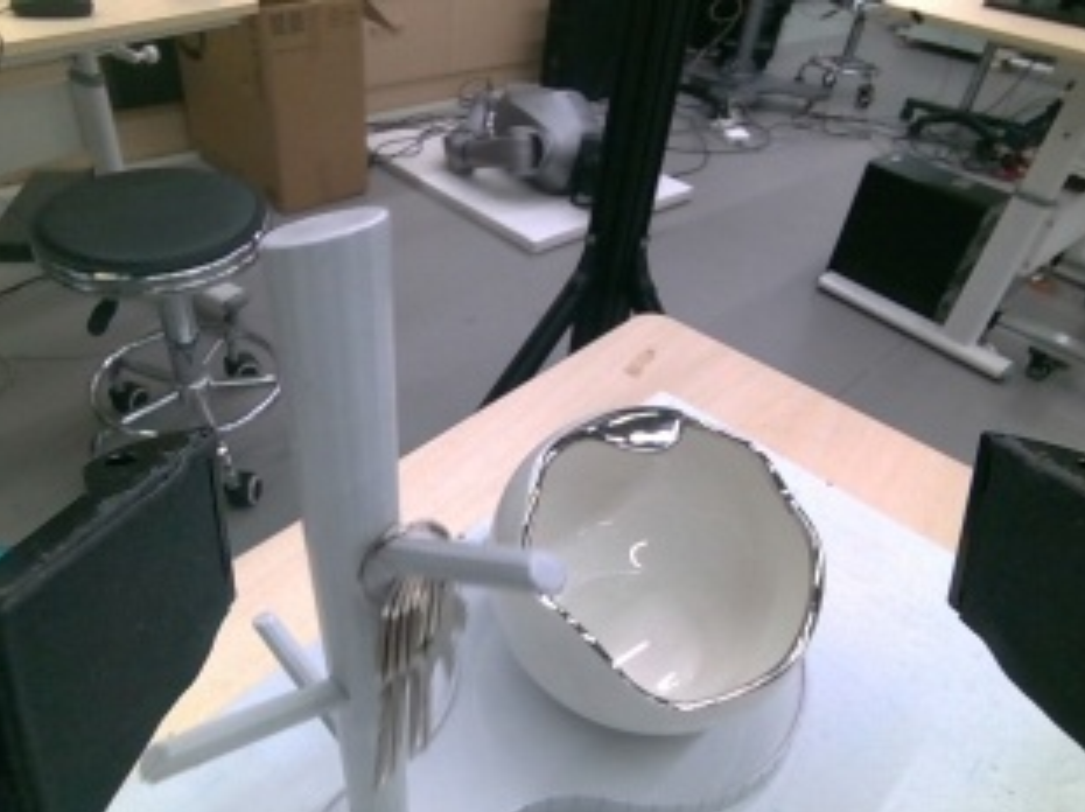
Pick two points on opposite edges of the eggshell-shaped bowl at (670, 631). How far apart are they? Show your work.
Real size ≈ 12.6 cm
Edges: (658, 407), (658, 733)
Size in the image = 733 − 407 = 326 px
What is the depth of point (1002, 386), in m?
1.775
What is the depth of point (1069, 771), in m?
0.339
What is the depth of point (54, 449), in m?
1.314
